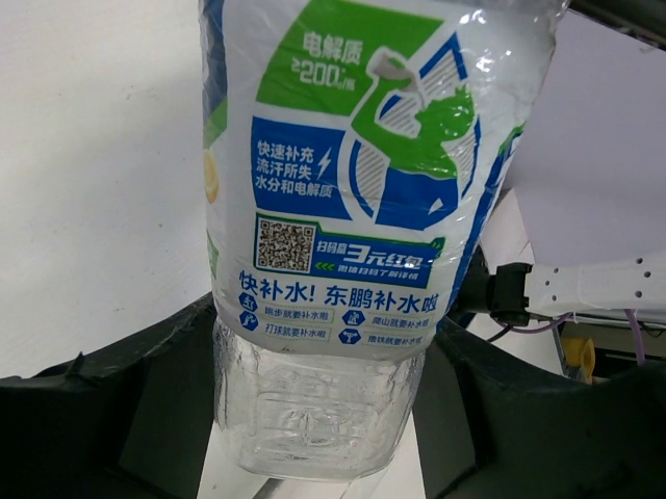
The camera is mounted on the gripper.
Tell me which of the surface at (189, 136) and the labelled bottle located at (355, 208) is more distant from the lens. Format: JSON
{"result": "surface at (189, 136)"}
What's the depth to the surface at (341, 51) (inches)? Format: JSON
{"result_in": 2.7}
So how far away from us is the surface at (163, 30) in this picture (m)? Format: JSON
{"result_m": 0.354}
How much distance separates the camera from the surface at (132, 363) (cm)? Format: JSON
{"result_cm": 7.9}
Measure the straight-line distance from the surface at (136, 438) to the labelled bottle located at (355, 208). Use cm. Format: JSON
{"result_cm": 6.1}
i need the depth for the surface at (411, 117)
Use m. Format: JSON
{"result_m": 0.075}
